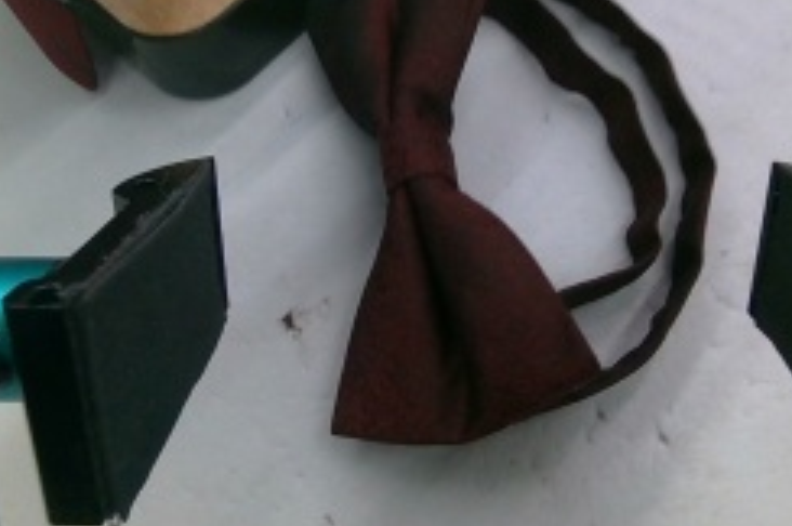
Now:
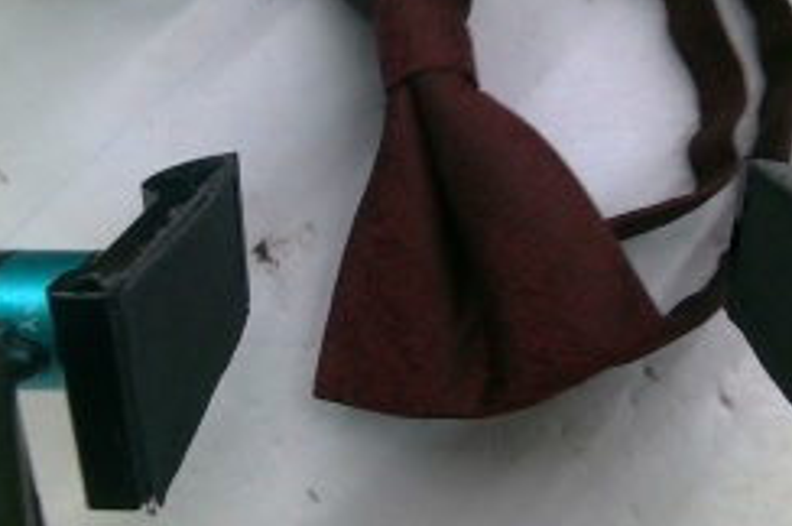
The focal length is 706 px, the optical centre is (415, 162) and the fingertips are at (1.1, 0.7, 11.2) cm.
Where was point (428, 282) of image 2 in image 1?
[421, 337]
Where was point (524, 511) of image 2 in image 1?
out of view
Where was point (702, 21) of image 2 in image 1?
[631, 135]
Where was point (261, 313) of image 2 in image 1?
[286, 371]
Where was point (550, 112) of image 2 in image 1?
[517, 207]
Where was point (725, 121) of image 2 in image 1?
[651, 213]
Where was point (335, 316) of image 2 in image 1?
[348, 368]
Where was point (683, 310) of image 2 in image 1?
[624, 362]
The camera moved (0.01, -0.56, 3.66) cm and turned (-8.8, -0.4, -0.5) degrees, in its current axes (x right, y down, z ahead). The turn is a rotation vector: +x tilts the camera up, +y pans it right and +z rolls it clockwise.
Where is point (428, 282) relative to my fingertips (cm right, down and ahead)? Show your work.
Match in image 1: (421, 337)
Lens distortion: small
With the camera's turn undone = (421, 337) rotated by (8.8, 0.4, 0.5) degrees = (425, 225)
Shift in y = 225 - 282 = -57 px
Pixels from centre = 225 - 162 = 63 px
Depth = (focal length * move down - pixels from centre * move ahead) / shift = (706 * (-0.56) - 63 * 3.66) / (-57) = (-395.36 - 230.58) / (-57) = -625.94 / (-57) = 11.0 cm
Right of the camera = (x - centre x) * depth / focal length = (428 - 415) * 11.0 / 706 = 0.2 cm
Down from the camera = (y - centre y) * depth / focal length = (282 - 162) * 11.0 / 706 = 1.9 cm
From the fingertips = (right, down, depth) - fingertips = (0.2, 1.9, 11.0) - (1.1, 0.7, 11.2) = (-0.9, 1.2, -0.2) cm
Between the fingers? maybe
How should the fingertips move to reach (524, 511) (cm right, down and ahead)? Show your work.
Match in image 1: out of view, so can't triangulate
Estimated depth ≈ 11.9 cm
Right of the camera = (x - centre x) * depth / focal length = (524 - 415) * 11.9 / 706 = 1.8 cm
Down from the camera = (y - centre y) * depth / focal length = (511 - 162) * 11.9 / 706 = 5.9 cm
From the fingertips = (right, down, depth) - fingertips = (1.8, 5.9, 11.9) - (1.1, 0.7, 11.2) = (0.7, 5.2, 0.7) cm
Between the fingers? no
